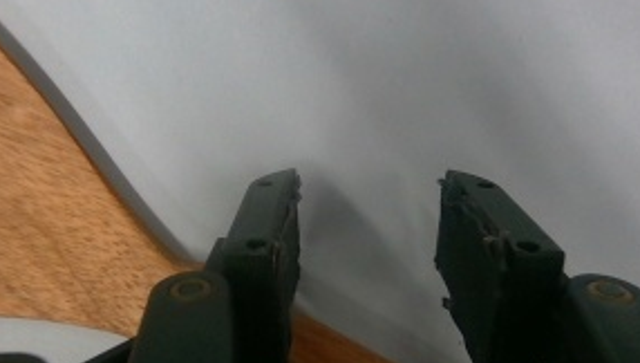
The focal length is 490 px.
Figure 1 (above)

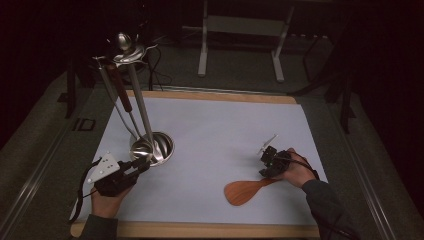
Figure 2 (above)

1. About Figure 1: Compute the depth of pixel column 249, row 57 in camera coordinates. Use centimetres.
11.6
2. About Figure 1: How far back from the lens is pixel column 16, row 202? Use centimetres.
10.9
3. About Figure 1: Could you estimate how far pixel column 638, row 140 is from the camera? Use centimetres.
12.4
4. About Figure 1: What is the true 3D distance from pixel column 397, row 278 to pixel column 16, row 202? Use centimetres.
9.0
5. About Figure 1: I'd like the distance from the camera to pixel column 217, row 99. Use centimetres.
11.5
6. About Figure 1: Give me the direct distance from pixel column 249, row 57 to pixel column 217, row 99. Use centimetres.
1.2
